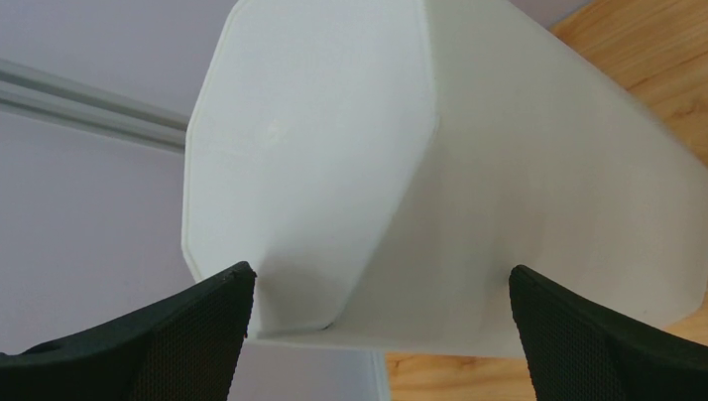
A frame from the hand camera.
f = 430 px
Say the depth of the spot at pixel (284, 61). Use inches. A rough figure will do.
6
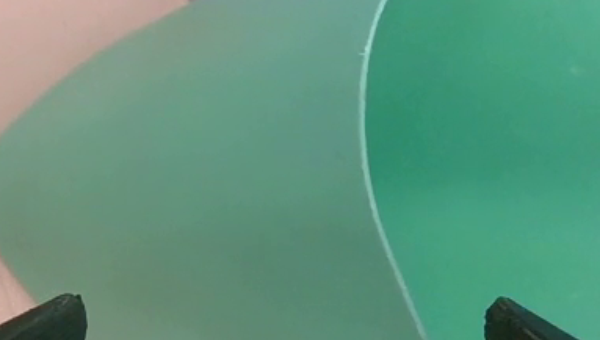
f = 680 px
Say the depth of the spot at pixel (90, 331). Use inches. A rough figure will do.
12
